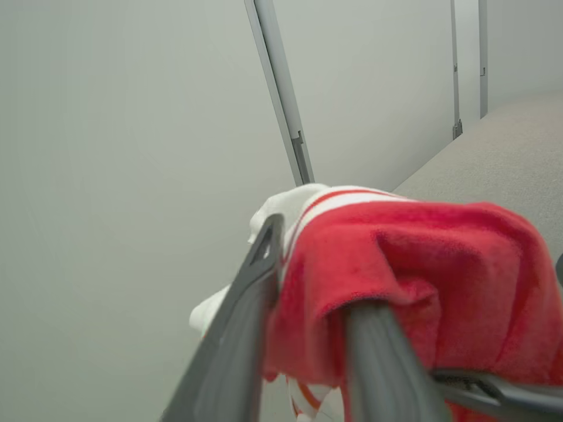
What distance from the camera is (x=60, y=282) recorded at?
0.46 meters

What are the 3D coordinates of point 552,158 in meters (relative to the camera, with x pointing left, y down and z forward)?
(-0.527, -0.102, 0.493)

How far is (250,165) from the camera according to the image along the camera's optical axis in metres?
0.65

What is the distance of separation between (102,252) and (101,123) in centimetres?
20.4

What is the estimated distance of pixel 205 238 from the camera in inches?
23.76

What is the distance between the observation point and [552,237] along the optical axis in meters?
0.35

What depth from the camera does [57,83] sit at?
41.9cm

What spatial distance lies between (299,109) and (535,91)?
114.3 centimetres

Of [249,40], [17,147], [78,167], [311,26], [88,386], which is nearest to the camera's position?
[17,147]

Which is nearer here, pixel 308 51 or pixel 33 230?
pixel 33 230

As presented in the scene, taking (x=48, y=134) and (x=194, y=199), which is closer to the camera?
(x=48, y=134)

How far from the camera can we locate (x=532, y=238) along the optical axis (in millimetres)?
76

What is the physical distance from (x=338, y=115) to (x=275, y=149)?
25.2 cm

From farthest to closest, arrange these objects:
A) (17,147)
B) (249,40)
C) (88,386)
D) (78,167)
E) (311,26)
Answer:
(311,26)
(249,40)
(88,386)
(78,167)
(17,147)

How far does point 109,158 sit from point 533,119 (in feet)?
3.31

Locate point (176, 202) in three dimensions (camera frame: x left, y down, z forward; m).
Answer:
(0.194, -0.016, 0.554)

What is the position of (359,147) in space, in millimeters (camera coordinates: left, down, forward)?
(-249, -205, 898)

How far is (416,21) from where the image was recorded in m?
1.01

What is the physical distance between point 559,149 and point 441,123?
0.84m

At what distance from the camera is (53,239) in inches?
17.50

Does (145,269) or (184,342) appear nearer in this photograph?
(145,269)

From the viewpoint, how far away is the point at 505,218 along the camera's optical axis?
0.252 ft

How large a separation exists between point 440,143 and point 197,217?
1225mm
